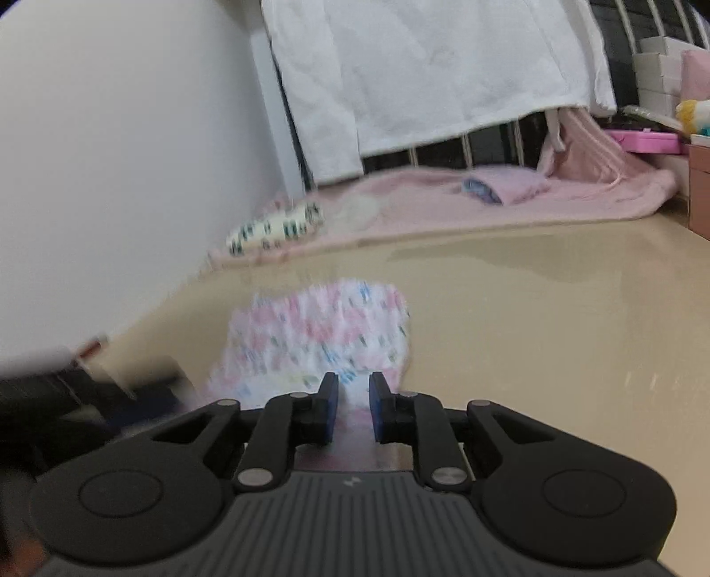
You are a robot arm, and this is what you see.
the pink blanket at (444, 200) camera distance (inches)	22
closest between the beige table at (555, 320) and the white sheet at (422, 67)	beige table
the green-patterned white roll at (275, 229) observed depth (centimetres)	53
